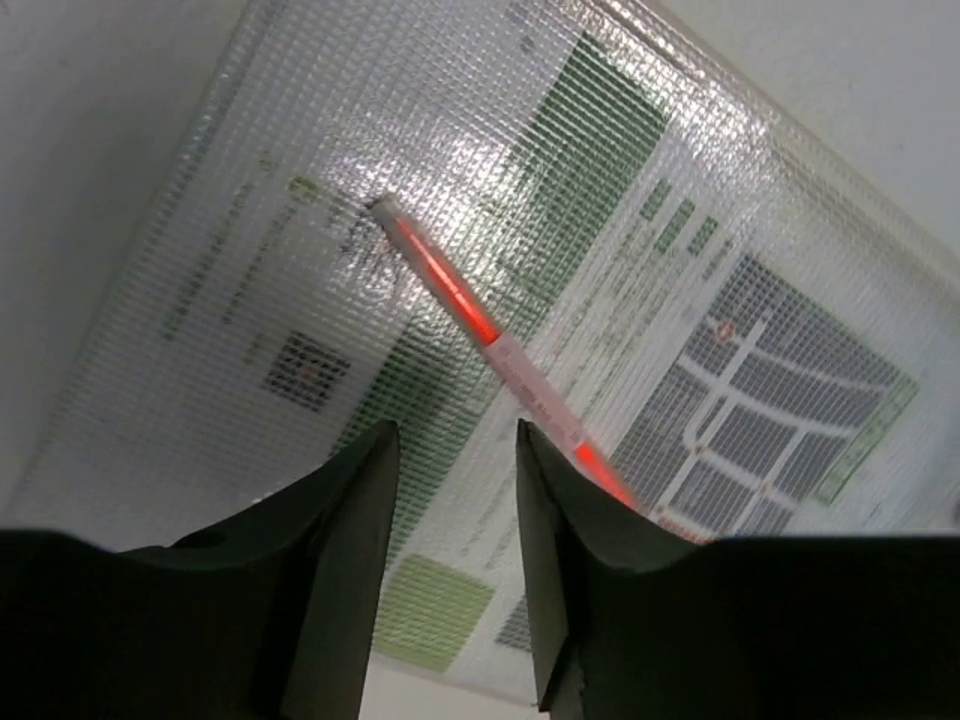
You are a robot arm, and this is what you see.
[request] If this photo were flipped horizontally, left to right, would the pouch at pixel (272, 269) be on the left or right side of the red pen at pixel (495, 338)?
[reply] right
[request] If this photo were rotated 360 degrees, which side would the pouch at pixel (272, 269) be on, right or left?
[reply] left
